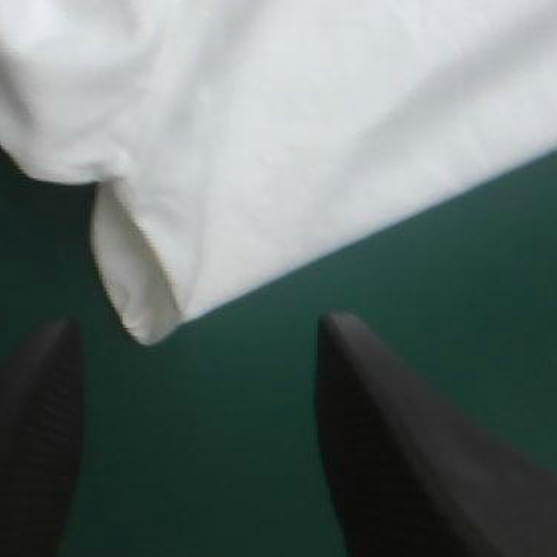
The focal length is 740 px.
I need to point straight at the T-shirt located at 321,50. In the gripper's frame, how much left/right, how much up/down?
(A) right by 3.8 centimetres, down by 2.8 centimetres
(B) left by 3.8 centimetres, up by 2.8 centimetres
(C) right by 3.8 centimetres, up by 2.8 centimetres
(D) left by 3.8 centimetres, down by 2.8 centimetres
C
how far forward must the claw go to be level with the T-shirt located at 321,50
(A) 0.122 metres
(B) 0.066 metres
A
